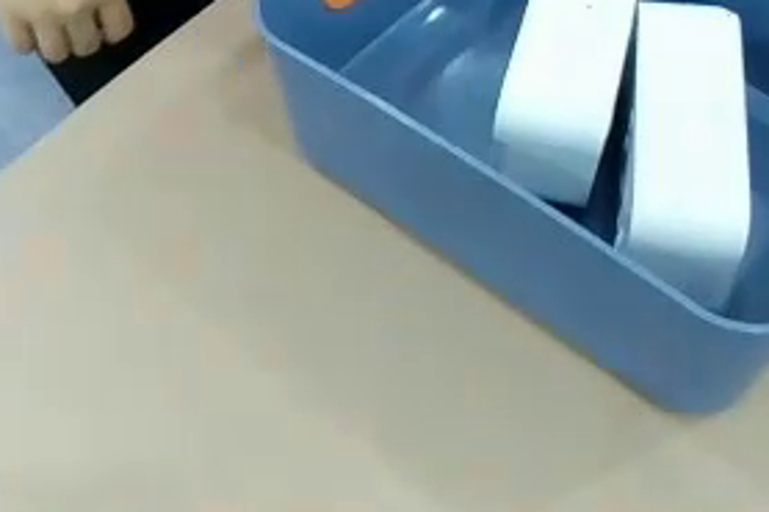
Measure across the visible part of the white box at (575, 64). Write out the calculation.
True size ~ 4.8 cm
Opposite edges: (515, 48), (622, 78)
Size in the image = sqrt((622 - 515)**2 + (78 - 48)**2) = 111 px
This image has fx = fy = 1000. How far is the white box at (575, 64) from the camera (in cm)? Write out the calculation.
Depth = focal length * true size / size in the image = 1000 * 4.8 / 111 = 43.2 cm
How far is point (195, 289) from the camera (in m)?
0.466
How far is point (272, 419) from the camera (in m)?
0.432
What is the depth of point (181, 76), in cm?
53.2
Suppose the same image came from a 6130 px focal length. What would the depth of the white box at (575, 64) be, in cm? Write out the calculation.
Depth = focal length * true size / size in the image = 6130 * 4.8 / 111 = 265.1 cm
